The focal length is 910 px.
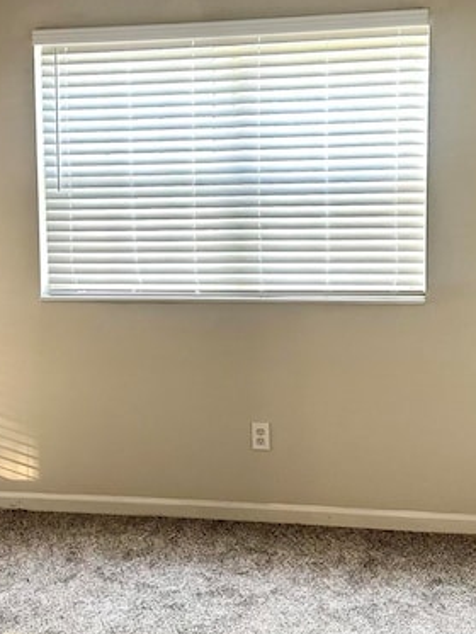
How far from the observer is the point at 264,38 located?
3783 mm

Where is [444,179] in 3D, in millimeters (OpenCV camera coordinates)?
(836, -568, 3807)

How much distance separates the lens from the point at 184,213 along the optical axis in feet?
12.9

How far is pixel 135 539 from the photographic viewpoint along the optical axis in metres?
3.83

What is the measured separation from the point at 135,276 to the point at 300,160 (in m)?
0.88

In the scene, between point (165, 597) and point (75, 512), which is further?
point (75, 512)

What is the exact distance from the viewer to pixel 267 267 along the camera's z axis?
12.9 ft

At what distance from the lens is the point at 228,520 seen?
407 cm

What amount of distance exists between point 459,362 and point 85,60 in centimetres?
204

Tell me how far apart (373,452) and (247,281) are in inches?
35.5

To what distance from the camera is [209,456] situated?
13.3ft

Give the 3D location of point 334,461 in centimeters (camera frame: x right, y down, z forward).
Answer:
(40, 61, 400)

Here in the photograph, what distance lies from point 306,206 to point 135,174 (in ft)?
2.47

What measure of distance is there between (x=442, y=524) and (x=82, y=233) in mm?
1983

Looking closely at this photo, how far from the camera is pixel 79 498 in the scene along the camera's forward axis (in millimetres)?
4119

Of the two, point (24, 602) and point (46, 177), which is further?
point (46, 177)

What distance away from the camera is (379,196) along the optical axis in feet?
12.6

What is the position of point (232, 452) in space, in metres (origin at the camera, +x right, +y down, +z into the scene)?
(-0.03, 0.59, 4.04)

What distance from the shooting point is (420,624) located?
3.17 m

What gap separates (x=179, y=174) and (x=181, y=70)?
44 centimetres
